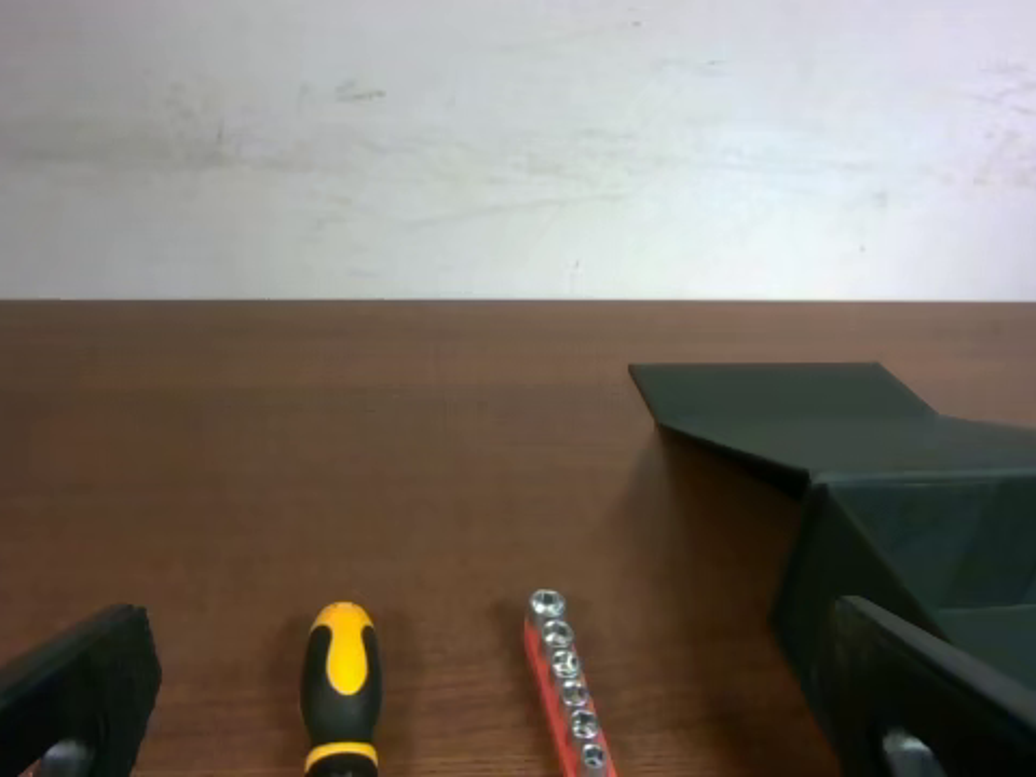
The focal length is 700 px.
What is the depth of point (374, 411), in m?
0.476
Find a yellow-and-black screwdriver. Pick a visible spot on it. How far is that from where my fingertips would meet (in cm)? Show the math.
Where the fingertips would meet: pixel (487, 638), depth ≈ 9.5 cm
Yellow-and-black screwdriver: pixel (339, 698), depth ≈ 25.2 cm
Forward = object depth - fingertip depth = 25.2 - 9.5 = 15.7 cm
Right of the fingertips ≈ -5.5 cm
Down from the fingertips ≈ 7.7 cm
Total distance = sqrt(forward^2 + right^2 + down^2) = sqrt(15.7^2 + (-5.5)^2 + 7.7^2) = 18.3 cm
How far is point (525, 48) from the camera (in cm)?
53.8
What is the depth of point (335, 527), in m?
0.375
